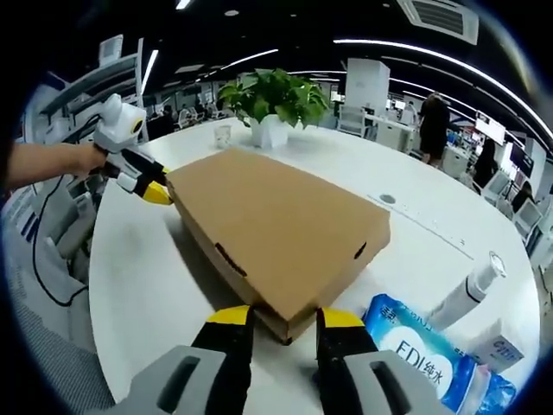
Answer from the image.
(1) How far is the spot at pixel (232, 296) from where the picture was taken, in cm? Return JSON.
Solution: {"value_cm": 19.5}
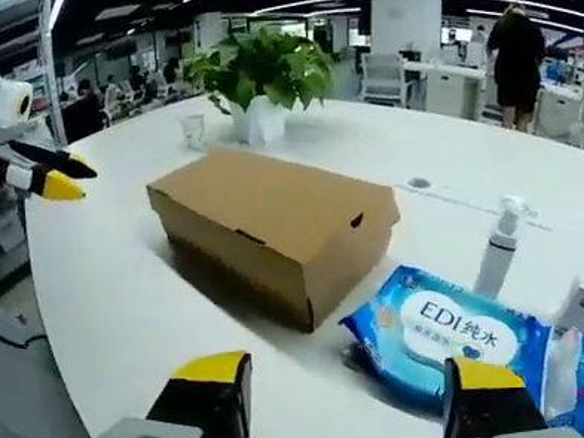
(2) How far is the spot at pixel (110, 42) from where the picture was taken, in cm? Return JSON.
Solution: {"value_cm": 478.9}
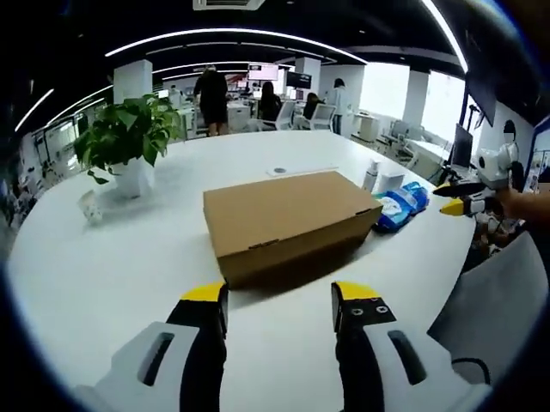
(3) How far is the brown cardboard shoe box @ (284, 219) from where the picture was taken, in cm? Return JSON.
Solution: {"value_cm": 26.0}
